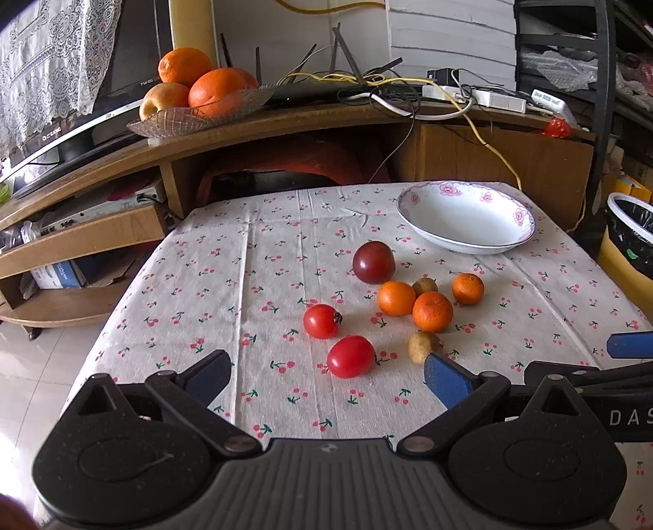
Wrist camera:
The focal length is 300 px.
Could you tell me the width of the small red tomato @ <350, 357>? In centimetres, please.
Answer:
3.5 cm
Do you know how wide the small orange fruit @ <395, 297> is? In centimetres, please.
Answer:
3.2 cm
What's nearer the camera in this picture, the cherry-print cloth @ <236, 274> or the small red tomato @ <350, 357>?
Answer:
the small red tomato
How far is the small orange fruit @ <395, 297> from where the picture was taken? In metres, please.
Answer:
0.252 m
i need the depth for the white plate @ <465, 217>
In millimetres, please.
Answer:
379 mm
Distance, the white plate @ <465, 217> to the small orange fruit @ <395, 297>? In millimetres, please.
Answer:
208 mm
